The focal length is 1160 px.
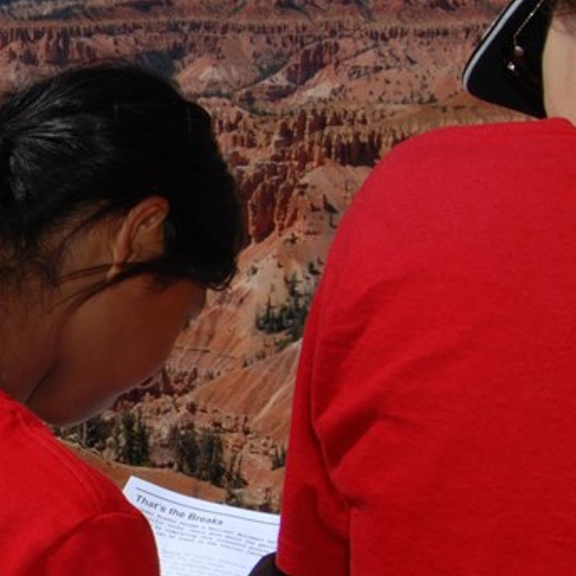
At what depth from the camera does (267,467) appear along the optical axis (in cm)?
971

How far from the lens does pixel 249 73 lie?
50625mm

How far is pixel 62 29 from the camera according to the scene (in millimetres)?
50532

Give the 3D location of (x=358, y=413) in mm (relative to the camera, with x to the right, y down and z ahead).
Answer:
(45, 79, 738)

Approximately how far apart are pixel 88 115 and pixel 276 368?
12.5 meters

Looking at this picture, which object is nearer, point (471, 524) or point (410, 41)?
point (471, 524)

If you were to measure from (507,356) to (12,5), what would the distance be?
60.7 m

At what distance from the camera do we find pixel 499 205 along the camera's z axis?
67 cm

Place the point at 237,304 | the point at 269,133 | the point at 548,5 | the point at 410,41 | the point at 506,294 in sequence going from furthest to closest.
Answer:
the point at 410,41 > the point at 269,133 > the point at 237,304 > the point at 548,5 > the point at 506,294

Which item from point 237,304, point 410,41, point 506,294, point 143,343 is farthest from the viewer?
point 410,41

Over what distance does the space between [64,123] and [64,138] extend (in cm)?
2

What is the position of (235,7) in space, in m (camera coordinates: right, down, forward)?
(-2.64, -14.12, 57.95)

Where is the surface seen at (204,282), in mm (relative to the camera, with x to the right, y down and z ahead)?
(-88, -6, 1230)

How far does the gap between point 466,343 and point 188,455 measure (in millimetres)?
9550

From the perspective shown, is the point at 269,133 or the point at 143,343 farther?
the point at 269,133

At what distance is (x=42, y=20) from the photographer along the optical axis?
53900mm

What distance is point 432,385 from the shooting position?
69 centimetres

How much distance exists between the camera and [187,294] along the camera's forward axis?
1.21m

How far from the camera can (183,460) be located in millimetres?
9878

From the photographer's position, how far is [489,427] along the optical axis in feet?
2.20

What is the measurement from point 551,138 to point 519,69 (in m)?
0.34

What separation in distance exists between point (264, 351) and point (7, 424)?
14889 mm

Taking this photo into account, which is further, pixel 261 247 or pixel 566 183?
pixel 261 247
